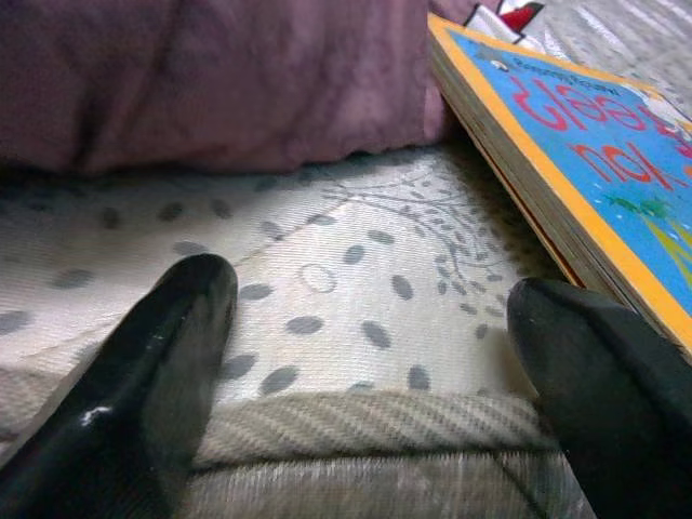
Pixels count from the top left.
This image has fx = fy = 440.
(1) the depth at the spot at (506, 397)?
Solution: 9.1 centimetres
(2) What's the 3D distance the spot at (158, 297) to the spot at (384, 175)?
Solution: 10.7 centimetres
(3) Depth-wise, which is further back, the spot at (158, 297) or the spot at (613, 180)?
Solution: The spot at (613, 180)
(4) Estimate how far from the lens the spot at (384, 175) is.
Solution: 16.4 centimetres
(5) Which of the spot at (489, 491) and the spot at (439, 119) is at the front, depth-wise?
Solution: The spot at (489, 491)
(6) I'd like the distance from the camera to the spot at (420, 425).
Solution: 7.8 centimetres
